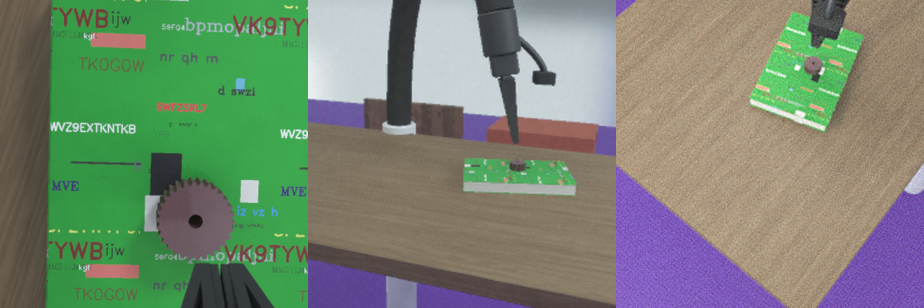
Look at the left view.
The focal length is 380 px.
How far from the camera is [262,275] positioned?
166 mm

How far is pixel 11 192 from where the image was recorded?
18.5cm

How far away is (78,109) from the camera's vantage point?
16.1cm

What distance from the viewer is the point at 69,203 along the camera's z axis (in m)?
0.16

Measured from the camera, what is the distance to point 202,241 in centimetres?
15.0

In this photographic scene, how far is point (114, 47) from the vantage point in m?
0.16

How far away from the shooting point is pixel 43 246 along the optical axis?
188 millimetres

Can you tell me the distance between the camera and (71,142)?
162 mm

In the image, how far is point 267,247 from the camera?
16.5 centimetres
